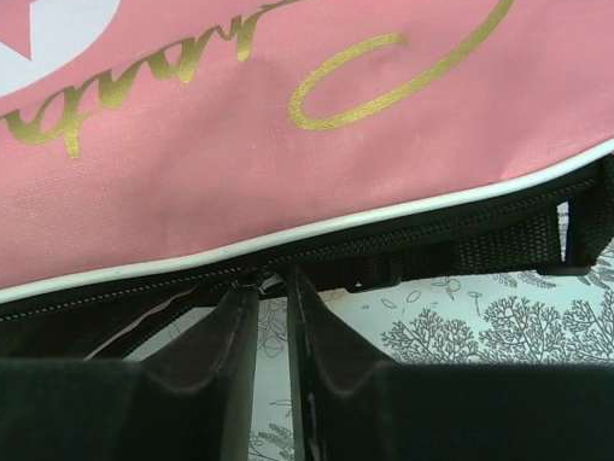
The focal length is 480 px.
How do the surface at x=50, y=211 and the surface at x=165, y=15 compare, which is closer to the camera? -> the surface at x=50, y=211
Need depth of the surface at x=351, y=164 from the camera. Report lengths in cm. Roughly is fine. Write numbers in words. -> twelve centimetres
what is distance between the surface at x=303, y=82 and the surface at x=434, y=23
Report lengths in cm. Roughly is fine. Write numbers in words. -> four centimetres
Estimate the camera's range to the surface at x=434, y=23. Report lengths in cm. Roughly is fine. Write numbers in words. -> thirteen centimetres
